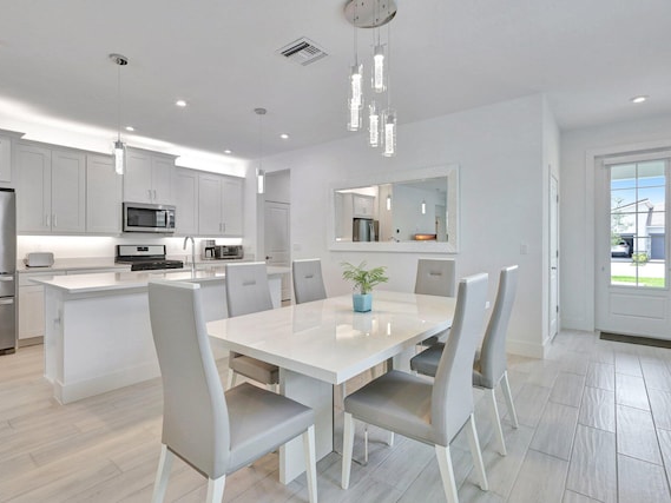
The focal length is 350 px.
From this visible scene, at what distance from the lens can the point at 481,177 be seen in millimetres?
3861

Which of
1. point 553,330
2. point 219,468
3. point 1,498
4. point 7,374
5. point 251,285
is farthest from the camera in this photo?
point 553,330

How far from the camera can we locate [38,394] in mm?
2742

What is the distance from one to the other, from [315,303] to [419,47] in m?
2.06

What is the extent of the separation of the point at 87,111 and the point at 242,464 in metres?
4.27

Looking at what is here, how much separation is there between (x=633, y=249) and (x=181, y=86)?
5.48 metres

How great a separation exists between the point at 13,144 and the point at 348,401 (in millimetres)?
4632

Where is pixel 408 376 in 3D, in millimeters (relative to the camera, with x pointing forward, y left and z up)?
(1877, -385, -660)

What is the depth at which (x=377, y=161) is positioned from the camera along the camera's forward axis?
471cm

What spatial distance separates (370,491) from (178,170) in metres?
5.32

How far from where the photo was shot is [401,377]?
1862mm

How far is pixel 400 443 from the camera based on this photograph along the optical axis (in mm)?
2106

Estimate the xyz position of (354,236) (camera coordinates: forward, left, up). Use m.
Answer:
(5.01, -0.26, 0.22)

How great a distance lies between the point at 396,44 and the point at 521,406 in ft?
9.14

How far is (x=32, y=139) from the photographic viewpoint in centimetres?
437

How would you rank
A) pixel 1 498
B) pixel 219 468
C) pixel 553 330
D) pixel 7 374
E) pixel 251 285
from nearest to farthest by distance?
pixel 219 468 → pixel 1 498 → pixel 251 285 → pixel 7 374 → pixel 553 330

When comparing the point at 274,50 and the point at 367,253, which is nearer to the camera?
the point at 274,50

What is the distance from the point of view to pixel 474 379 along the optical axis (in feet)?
6.42

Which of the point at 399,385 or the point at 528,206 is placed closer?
the point at 399,385

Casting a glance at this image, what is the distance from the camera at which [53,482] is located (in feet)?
5.68

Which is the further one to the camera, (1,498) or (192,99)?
(192,99)

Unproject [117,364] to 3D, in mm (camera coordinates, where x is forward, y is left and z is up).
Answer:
(2840, 1762, -914)

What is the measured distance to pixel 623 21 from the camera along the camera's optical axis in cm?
236
